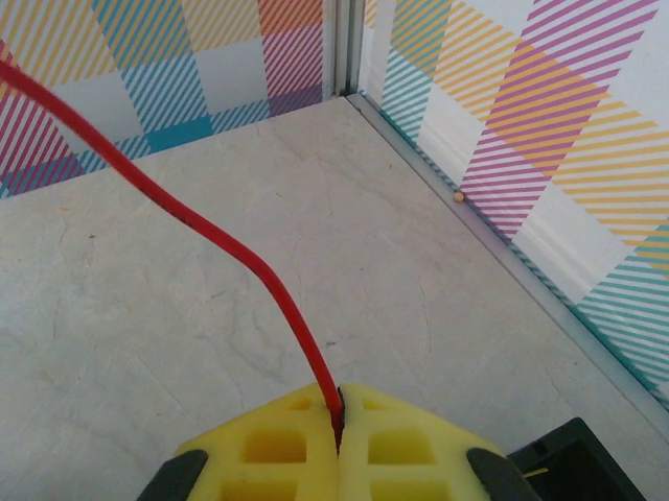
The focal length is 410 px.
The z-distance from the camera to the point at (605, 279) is 35 cm.
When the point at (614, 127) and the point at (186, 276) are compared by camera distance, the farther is the point at (186, 276).
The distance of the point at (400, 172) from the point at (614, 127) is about 22 cm.
